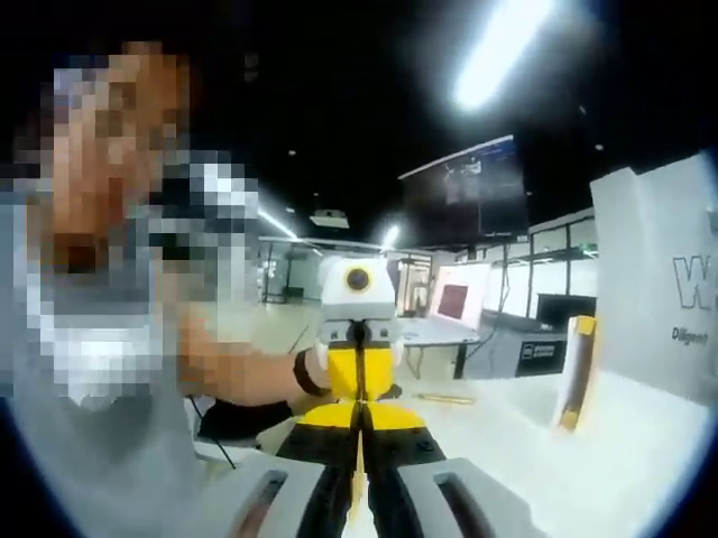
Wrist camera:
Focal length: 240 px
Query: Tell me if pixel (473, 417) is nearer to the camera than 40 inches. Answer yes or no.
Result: yes
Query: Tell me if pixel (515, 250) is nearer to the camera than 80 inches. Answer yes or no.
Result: no
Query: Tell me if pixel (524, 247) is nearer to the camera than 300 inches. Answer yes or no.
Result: yes
